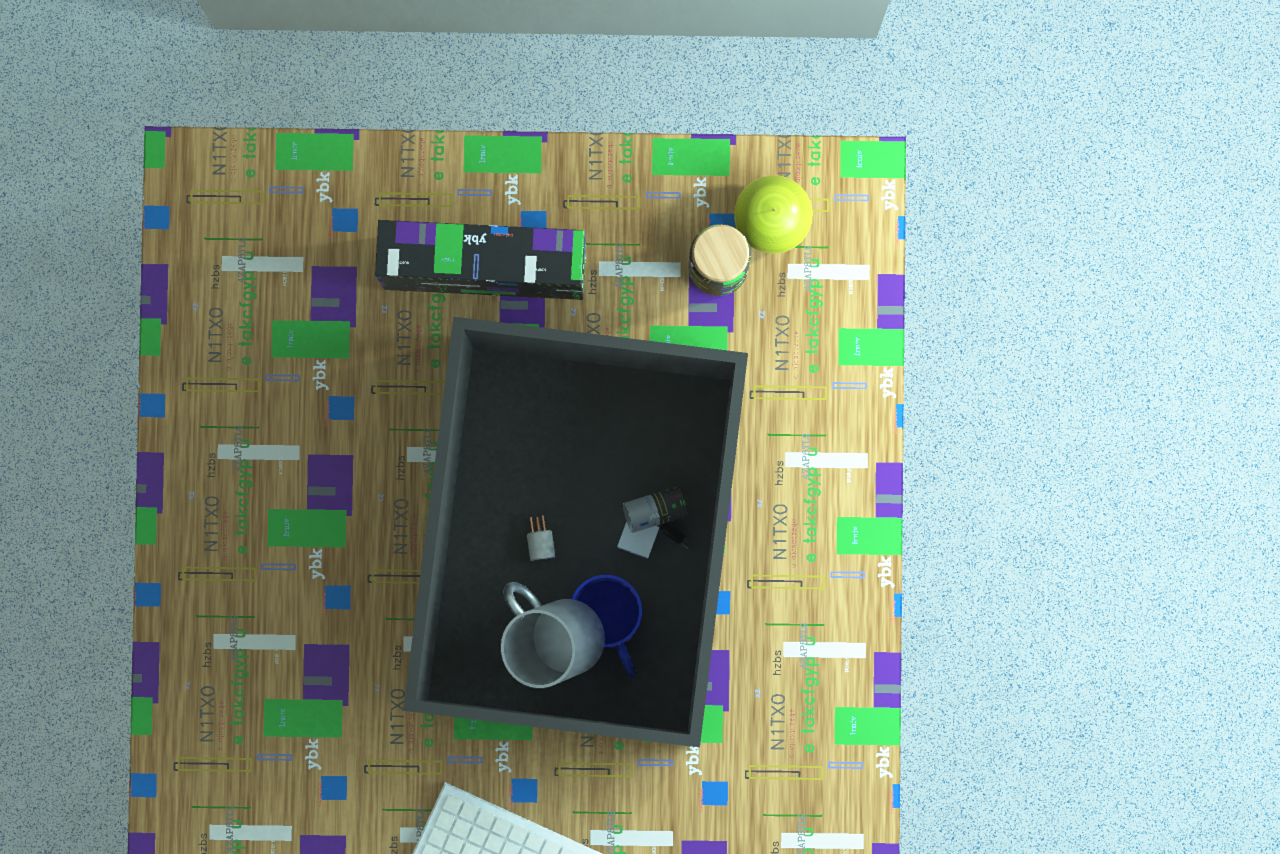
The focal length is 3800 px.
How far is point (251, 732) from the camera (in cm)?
402.7
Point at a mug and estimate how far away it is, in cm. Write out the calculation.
Position in the image: (549, 639)
Opposite edges: (503, 634), (604, 638)
Size in pixels = √((604 - 503)² + (638 - 634)²) = 101 px
True size ≈ 10.6 cm
Distance from the camera = focal length · true size / size in pixels = 3800 · 10.6 / 101 = 398.8 cm
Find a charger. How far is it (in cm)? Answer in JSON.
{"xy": [540, 542], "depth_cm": 400.1}
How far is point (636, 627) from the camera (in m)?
3.930
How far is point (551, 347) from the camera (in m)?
3.921
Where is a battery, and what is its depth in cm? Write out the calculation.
Position in the image: (655, 509)
Opposite edges: (626, 518), (684, 500)
Size in pixels = √((684 - 626)² + (518 - 500)²) = 61 px
True size ≈ 6.3 cm
Distance from the camera = focal length · true size / size in pixels = 3800 · 6.3 / 61 = 392.5 cm
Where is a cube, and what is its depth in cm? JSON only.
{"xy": [638, 541], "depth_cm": 400.4}
